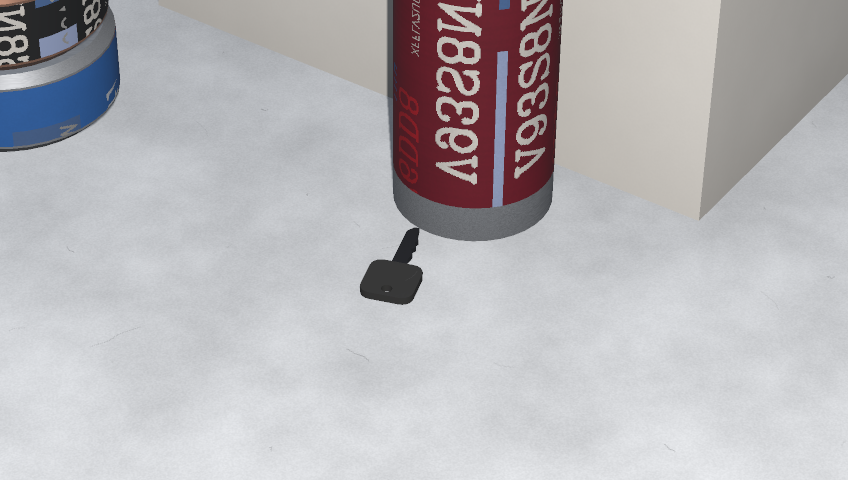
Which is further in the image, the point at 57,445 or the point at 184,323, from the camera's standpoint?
the point at 184,323

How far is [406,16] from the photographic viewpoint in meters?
0.810

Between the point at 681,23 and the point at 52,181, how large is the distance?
24.4 centimetres

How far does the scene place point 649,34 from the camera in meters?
0.832

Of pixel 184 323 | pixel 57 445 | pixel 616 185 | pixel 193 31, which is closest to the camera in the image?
pixel 57 445

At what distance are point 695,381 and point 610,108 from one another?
12.1 centimetres

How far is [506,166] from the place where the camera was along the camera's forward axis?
0.834 m

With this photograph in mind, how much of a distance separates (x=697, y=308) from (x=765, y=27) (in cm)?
10.9

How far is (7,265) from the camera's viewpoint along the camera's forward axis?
2.751ft

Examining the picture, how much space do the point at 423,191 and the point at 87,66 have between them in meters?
0.143

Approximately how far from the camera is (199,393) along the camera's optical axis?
2.572 feet

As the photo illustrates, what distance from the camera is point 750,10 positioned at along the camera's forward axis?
831 mm

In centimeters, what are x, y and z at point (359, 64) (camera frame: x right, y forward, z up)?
(-2.6, 92.7, 7.0)

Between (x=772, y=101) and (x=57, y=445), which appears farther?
(x=772, y=101)

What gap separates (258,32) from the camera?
953 mm

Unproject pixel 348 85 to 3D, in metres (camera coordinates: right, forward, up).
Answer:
(-0.030, 0.933, 0.062)

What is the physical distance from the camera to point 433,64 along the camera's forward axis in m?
0.811

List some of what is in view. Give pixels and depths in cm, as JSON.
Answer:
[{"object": "key", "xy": [394, 274], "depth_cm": 83.1}]
